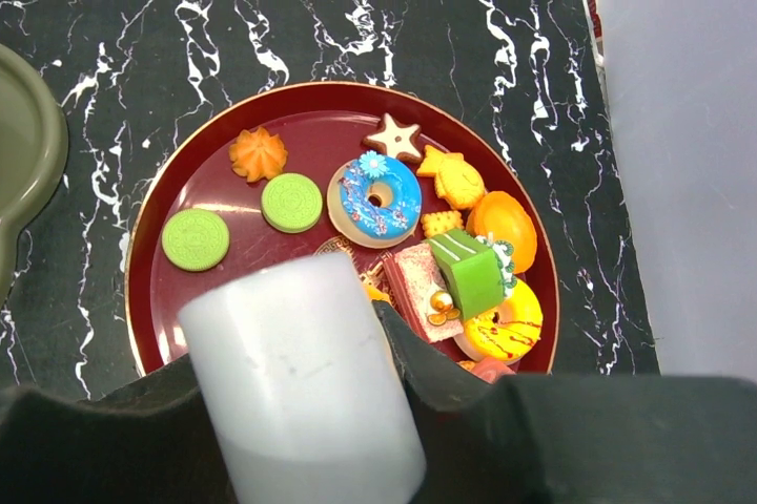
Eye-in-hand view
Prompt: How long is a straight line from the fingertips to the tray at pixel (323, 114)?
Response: Roughly 10 in.

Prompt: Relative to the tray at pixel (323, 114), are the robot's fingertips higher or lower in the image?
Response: Lower.

